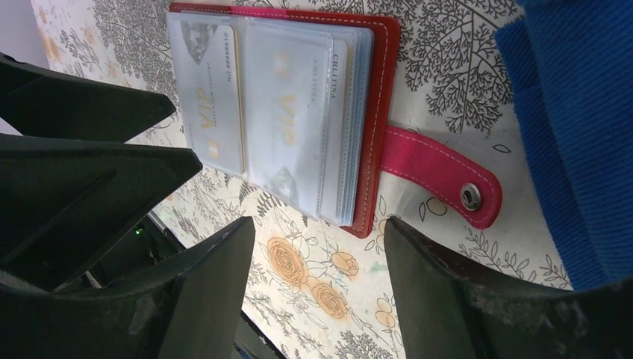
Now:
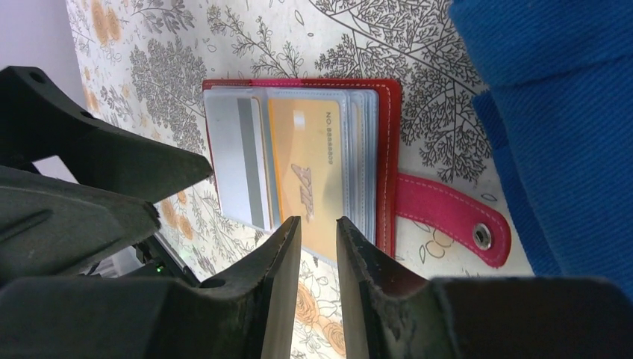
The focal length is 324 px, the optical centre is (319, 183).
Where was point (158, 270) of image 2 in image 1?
[137, 232]
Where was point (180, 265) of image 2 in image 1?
[160, 228]
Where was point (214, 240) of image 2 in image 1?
[195, 200]
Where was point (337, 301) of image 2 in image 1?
[326, 262]
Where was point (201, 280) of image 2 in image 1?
[181, 243]
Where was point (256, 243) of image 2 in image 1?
[240, 203]
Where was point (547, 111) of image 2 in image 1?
[606, 31]
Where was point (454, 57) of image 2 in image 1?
out of view
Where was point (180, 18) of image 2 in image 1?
out of view
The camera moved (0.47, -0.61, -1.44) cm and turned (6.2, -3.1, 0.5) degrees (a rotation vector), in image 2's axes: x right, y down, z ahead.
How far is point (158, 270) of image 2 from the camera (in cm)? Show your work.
Match in image 1: (137, 232)
Lens distortion: small
Without the rotation = (137, 232) rotated by (-6.2, 3.1, -0.5) degrees = (156, 268)
Disparity in x = 156 − 158 = -2 px, too small to triangulate
Estimated depth ≈ 40.5 cm
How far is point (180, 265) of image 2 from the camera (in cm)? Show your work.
Match in image 1: (160, 228)
Lens distortion: small
Without the rotation = (160, 228) rotated by (-6.2, 3.1, -0.5) degrees = (179, 264)
Disparity in x = 179 − 180 = -1 px, too small to triangulate
Estimated depth ≈ 40.0 cm
